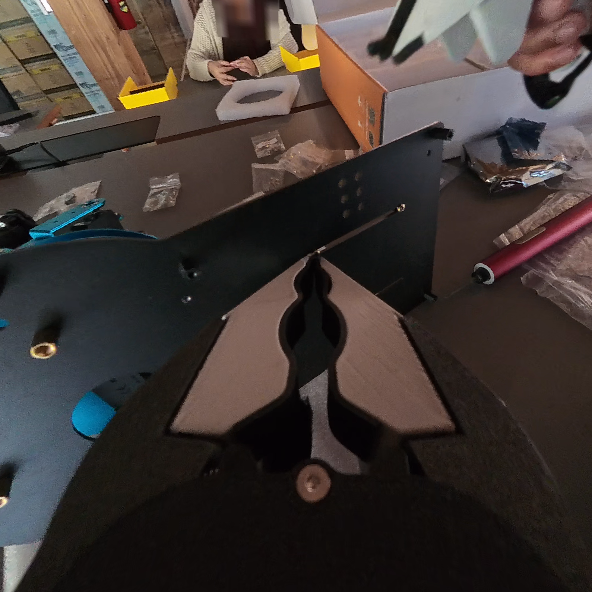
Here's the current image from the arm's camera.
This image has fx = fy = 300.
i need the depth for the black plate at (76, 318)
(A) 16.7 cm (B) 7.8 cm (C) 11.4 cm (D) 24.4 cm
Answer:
(C) 11.4 cm
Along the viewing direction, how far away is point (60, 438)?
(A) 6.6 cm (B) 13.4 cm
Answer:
(B) 13.4 cm
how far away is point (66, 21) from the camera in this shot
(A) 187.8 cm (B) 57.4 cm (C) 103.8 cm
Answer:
(A) 187.8 cm
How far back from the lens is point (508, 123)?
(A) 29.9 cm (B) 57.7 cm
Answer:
(A) 29.9 cm
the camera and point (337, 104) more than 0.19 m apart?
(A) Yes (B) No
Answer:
(A) Yes
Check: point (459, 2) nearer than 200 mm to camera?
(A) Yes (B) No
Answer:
(A) Yes
